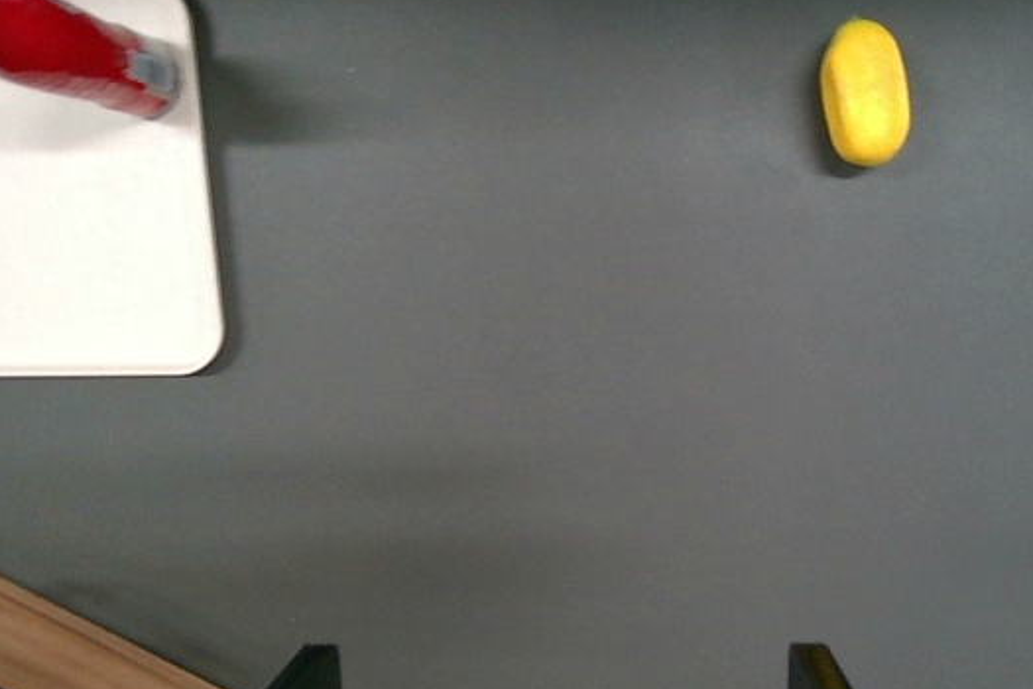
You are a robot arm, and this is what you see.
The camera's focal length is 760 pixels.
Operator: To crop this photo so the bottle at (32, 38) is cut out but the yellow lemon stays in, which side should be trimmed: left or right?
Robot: left
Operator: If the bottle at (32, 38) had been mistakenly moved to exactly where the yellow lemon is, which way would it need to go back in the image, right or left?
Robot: left
